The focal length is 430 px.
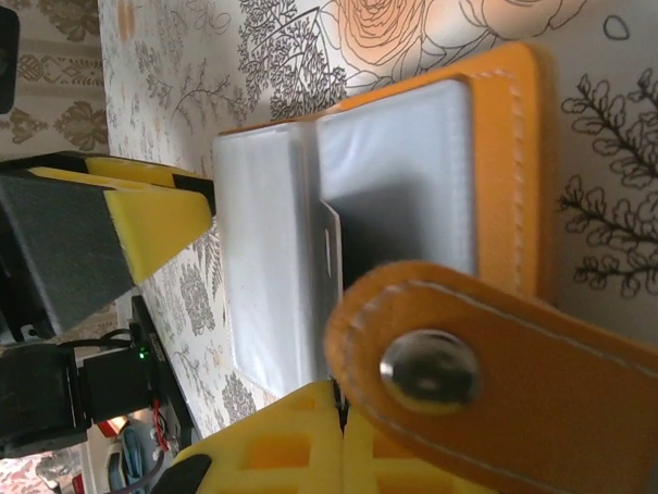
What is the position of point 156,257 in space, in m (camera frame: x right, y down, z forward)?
(-0.064, 0.004, 0.158)

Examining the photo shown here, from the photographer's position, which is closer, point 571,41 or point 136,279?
point 571,41

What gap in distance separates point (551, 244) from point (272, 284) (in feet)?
0.28

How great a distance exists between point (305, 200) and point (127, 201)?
0.236ft

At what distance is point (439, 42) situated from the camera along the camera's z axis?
0.09 meters

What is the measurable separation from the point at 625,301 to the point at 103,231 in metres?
0.15

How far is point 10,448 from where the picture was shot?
33.8cm

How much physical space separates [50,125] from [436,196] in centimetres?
63.2

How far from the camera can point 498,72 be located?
6.6 cm

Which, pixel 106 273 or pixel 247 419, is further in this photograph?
pixel 106 273

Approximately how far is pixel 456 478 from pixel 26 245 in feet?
0.50

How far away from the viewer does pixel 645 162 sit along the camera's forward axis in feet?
0.20

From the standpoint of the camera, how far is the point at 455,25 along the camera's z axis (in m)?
0.09

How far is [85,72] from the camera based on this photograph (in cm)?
54.9

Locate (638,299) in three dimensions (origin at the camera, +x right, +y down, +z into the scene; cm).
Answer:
(4.9, 0.8, 6.5)

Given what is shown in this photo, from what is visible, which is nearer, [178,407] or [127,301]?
[178,407]

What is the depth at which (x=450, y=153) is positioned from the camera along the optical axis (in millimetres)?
75

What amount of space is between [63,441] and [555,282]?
1.395 feet

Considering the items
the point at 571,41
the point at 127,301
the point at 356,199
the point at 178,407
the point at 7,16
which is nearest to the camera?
the point at 571,41

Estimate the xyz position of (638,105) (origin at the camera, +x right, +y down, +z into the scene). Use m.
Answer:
(0.046, -0.021, 0.062)

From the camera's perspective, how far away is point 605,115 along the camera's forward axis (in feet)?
0.21

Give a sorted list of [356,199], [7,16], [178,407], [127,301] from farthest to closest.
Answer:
[127,301] > [178,407] > [7,16] > [356,199]

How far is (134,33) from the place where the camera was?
33.8cm
